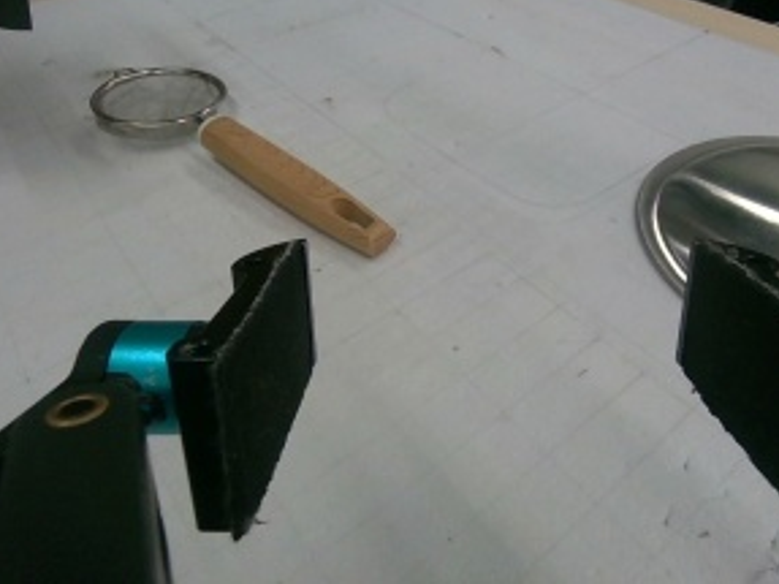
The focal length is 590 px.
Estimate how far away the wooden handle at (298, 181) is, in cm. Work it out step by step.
Physical size ≈ 2.1 cm
Opposite edges: (282, 206), (308, 167)
Size in the image = √((308 − 282)² + (206 − 167)²) = 47 px
Distance = focal length × physical size ÷ size in the image = 590 × 2.1 ÷ 47 = 26.4 cm
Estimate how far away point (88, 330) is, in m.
0.223
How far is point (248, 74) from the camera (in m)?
0.372
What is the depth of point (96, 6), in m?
0.467
